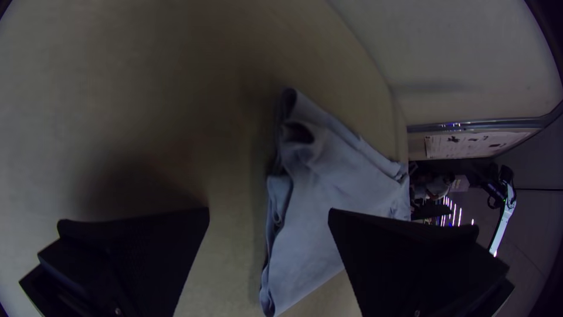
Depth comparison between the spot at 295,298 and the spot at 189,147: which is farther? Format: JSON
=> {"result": "spot at 295,298"}
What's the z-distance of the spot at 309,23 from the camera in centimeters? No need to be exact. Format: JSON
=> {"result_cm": 21}
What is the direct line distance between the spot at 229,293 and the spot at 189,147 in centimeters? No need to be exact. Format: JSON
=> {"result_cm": 11}
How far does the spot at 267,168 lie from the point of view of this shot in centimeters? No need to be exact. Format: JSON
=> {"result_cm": 15}
